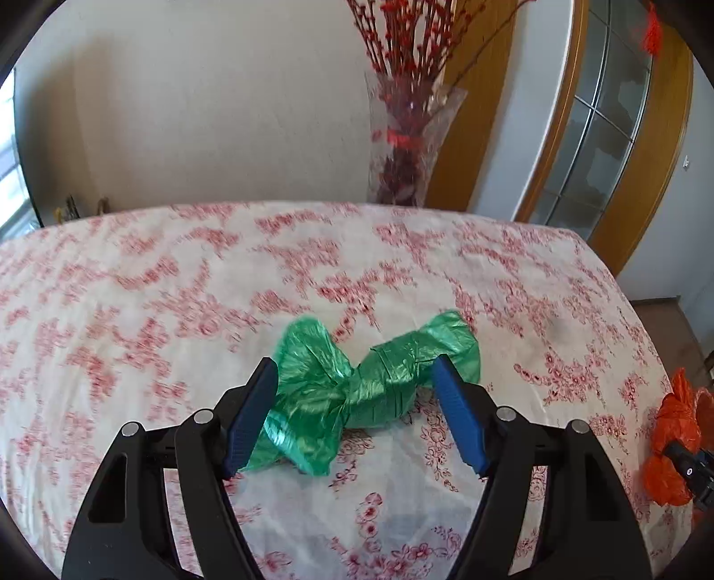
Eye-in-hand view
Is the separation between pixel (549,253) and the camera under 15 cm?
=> no
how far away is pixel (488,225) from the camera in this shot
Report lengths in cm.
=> around 28.5 cm
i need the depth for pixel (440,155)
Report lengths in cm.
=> around 62.4 cm
